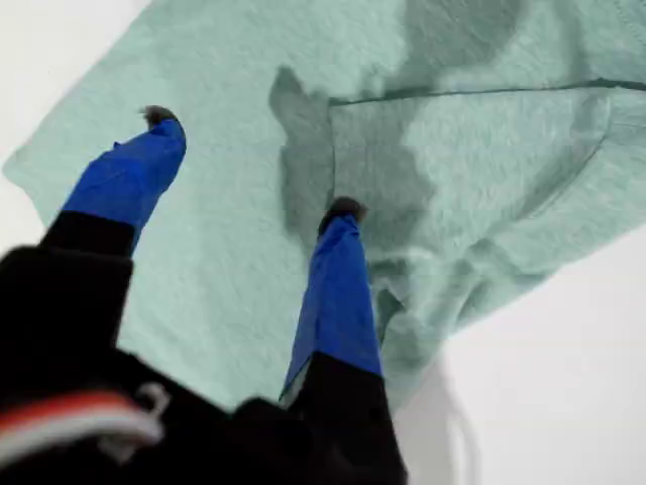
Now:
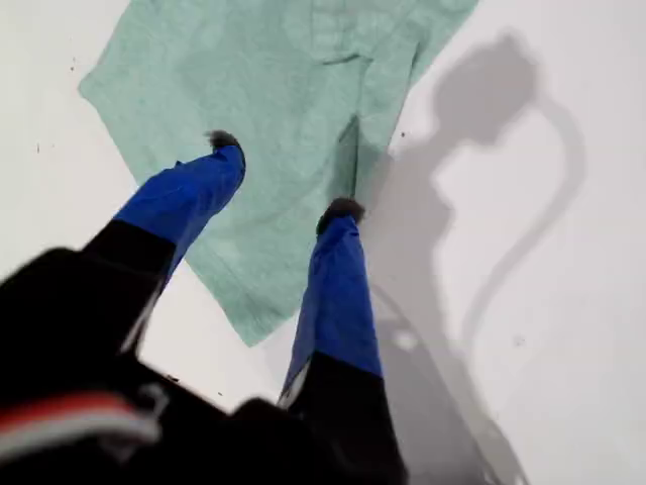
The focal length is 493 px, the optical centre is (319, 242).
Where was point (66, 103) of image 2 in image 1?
out of view
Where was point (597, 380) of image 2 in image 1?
out of view
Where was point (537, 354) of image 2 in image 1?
out of view
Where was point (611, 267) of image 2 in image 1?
out of view
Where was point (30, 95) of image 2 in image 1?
out of view
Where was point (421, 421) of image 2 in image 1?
out of view
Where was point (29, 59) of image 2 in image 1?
out of view
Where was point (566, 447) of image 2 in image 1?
out of view
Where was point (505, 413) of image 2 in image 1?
out of view
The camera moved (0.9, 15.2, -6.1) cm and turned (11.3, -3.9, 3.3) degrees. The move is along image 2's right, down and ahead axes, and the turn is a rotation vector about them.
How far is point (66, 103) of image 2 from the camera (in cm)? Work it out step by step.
Match in image 1: out of view, so can't triangulate
Depth by eye ~ 43.3 cm
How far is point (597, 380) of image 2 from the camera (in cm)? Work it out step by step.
Match in image 1: out of view, so can't triangulate
Depth by eye ~ 26.9 cm
